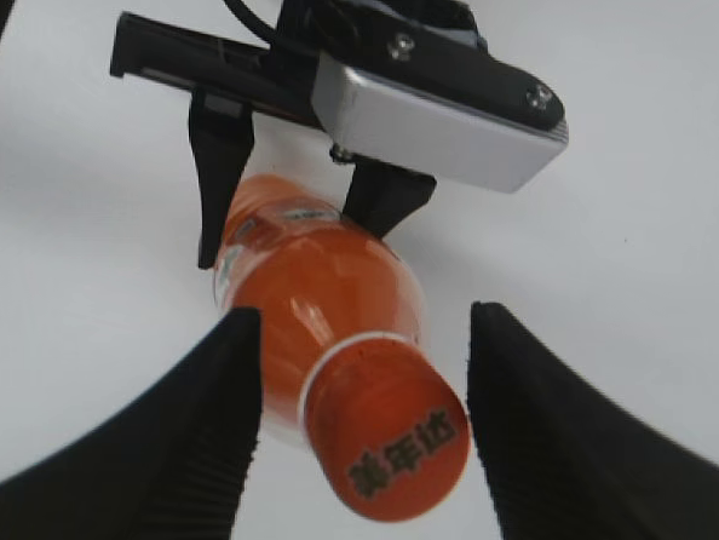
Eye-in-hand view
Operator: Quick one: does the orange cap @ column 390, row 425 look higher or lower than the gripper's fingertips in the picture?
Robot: In the picture, the orange cap @ column 390, row 425 appears lower than the gripper's fingertips.
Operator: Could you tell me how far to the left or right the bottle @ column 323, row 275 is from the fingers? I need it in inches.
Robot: About 0.4 inches to the left, I think.
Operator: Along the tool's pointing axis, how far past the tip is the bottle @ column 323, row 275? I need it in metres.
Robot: Estimated 0.028 metres.
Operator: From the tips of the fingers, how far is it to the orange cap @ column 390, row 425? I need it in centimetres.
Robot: I'd put it at 1.7 centimetres.
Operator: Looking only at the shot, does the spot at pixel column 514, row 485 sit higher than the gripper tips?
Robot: No.
